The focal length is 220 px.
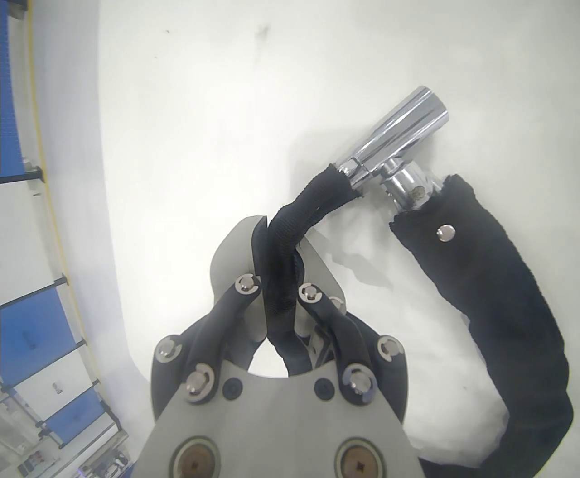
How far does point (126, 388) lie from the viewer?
9.832 ft

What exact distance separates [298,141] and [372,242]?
74 mm

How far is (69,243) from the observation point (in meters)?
2.191

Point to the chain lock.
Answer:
(498, 308)

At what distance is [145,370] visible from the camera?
15.37 inches

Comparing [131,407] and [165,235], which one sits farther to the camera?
[131,407]

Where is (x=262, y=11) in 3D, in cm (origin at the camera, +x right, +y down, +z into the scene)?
(-1.1, -12.5, 11.1)

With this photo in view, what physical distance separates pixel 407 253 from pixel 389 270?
0.014 meters

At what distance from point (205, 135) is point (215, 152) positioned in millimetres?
14

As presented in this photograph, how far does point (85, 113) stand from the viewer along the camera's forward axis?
4.342 ft

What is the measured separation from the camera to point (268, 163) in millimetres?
139

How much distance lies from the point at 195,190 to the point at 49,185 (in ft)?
9.632

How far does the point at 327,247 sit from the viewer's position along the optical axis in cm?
14.1

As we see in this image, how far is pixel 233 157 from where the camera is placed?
15.0 centimetres

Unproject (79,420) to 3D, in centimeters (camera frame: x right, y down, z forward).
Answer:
(-314.3, 283.1, 300.0)

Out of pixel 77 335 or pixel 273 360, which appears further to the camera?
pixel 77 335

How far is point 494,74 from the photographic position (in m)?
0.078

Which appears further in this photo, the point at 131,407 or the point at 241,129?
the point at 131,407
